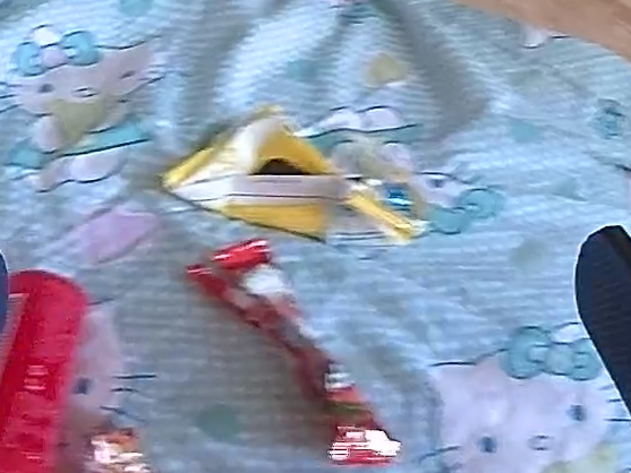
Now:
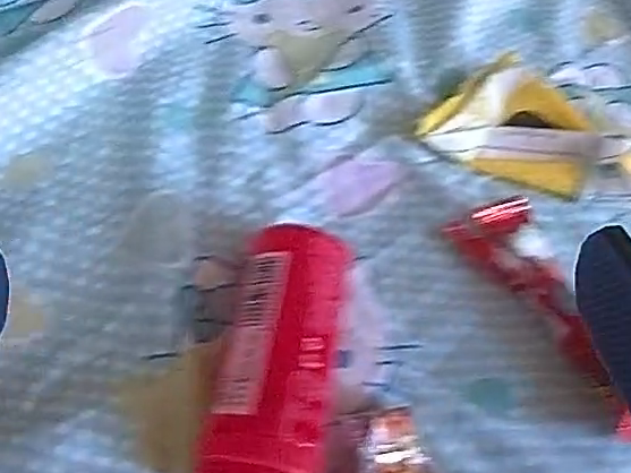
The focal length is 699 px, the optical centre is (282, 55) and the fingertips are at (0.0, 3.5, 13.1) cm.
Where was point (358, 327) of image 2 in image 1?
[99, 359]
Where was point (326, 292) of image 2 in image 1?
[58, 327]
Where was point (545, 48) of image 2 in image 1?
[319, 96]
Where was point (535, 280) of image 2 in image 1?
[265, 315]
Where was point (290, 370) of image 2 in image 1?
[16, 391]
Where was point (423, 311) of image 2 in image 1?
[160, 345]
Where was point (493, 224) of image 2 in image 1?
[231, 266]
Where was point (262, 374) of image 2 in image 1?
out of view
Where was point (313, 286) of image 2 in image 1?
[43, 321]
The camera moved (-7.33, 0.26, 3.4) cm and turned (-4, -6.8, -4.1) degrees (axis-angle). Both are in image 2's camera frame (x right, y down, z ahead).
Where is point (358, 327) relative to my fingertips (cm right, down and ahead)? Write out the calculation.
In image 1: (99, 359)
Lens distortion: too large to triangulate
Estimated depth ≈ 22.1 cm
Right of the camera ≈ 2.6 cm
Down from the camera ≈ 9.2 cm
Offset = (right, down, depth) - fingertips = (2.6, 9.2, 22.1) - (0.0, 3.5, 13.1) = (2.6, 5.7, 9.0) cm
If I closed now, would that point be between the fingertips? no
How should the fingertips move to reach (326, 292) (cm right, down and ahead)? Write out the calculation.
In image 1: (58, 327)
Lens distortion: too large to triangulate
Estimated depth ≈ 20.6 cm
Right of the camera ≈ 1.4 cm
Down from the camera ≈ 7.3 cm
Offset = (right, down, depth) - fingertips = (1.4, 7.3, 20.6) - (0.0, 3.5, 13.1) = (1.4, 3.8, 7.5) cm
If I closed now, would that point be between the fingertips? no
